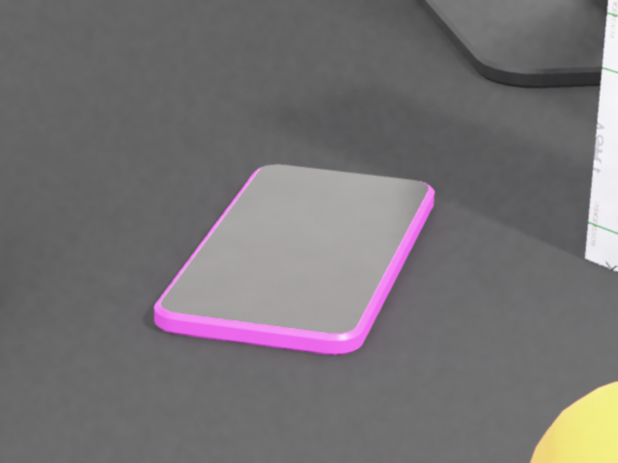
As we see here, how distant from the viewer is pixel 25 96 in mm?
995

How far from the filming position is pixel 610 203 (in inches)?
32.32

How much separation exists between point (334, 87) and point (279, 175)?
5.59 inches

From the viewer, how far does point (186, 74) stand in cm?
103.2

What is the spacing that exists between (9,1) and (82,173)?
256mm

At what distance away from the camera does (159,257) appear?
0.828m

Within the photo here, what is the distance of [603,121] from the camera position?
0.813 meters

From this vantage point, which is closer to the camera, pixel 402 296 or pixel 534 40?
pixel 402 296

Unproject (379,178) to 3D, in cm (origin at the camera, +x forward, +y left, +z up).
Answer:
(89.0, -3.0, 2.2)

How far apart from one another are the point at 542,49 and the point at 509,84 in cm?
3.6

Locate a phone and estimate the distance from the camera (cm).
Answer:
(298, 260), 80.8 cm

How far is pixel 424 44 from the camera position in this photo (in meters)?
1.088

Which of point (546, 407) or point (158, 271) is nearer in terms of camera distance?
point (546, 407)

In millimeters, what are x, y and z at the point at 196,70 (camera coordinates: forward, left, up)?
(1038, 55, 79)

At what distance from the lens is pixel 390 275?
2.630ft

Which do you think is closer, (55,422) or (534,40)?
(55,422)

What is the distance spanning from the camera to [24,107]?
3.220ft

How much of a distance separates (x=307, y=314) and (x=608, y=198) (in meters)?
0.137
